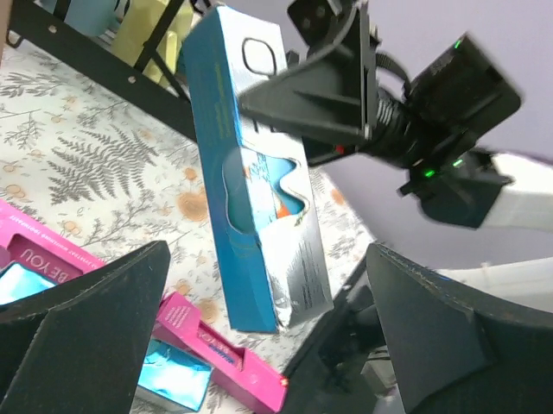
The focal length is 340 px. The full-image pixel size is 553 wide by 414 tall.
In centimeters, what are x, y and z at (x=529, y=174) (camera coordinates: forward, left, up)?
(30.3, -23.5, 3.2)

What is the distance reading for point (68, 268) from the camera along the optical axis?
0.939 ft

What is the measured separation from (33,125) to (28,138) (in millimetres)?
20

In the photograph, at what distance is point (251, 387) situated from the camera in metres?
0.338

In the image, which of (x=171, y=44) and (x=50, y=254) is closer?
(x=50, y=254)

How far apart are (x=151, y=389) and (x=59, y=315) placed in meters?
0.231

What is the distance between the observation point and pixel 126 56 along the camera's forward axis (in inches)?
17.97

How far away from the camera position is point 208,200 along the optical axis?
210mm

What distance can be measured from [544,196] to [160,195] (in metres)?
0.405

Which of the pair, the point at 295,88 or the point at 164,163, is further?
the point at 164,163

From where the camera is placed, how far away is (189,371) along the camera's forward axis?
0.960ft

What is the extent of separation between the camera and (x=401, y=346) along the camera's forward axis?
0.111 m

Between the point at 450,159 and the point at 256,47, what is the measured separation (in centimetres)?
19.8

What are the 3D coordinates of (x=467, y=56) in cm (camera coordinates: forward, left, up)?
(24.4, -14.4, 11.2)

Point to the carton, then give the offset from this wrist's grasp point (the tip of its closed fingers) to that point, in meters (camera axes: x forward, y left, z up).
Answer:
(260, 198), offset (0.041, 0.004, 0.024)

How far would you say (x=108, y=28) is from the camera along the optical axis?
45.7 cm

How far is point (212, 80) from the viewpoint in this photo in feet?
0.663

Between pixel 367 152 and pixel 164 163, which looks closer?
pixel 367 152
